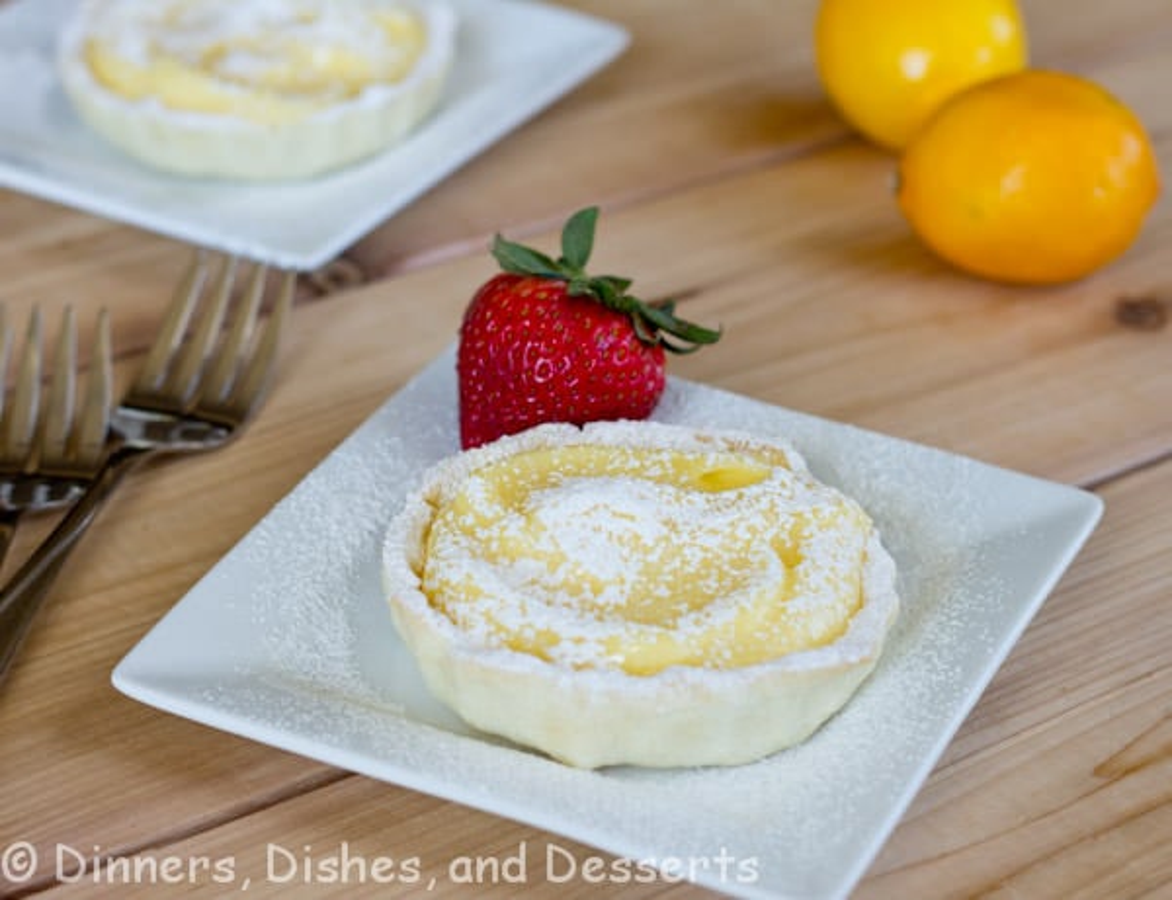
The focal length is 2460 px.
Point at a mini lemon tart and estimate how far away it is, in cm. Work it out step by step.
Location: (637, 594)
Edges: (383, 571), (895, 613)
Size in pixels = sqrt((895 - 383)^2 + (613 - 571)^2) = 514 px
True size ≈ 9.7 cm
Depth = focal length * true size / size in pixels = 2460 * 9.7 / 514 = 46.4 cm
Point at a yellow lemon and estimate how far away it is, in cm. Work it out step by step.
Location: (1030, 178)
Edges: (899, 190), (1157, 166)
Size in pixels = sqrt((1157 - 899)^2 + (190 - 166)^2) = 259 px
True size ≈ 6.3 cm
Depth = focal length * true size / size in pixels = 2460 * 6.3 / 259 = 59.8 cm
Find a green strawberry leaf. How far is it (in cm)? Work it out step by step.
Location: (602, 286)
Edges: (497, 235), (713, 342)
Size in pixels = sqrt((713 - 497)^2 + (342 - 235)^2) = 241 px
True size ≈ 5.2 cm
Depth = focal length * true size / size in pixels = 2460 * 5.2 / 241 = 53.1 cm
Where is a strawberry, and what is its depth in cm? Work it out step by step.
Location: (561, 342)
Edges: (458, 368), (719, 332)
Size in pixels = sqrt((719 - 458)^2 + (368 - 332)^2) = 263 px
True size ≈ 5.6 cm
Depth = focal length * true size / size in pixels = 2460 * 5.6 / 263 = 52.4 cm
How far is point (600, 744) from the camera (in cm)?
44.9
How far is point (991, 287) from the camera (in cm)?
62.8
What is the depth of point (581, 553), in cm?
46.9
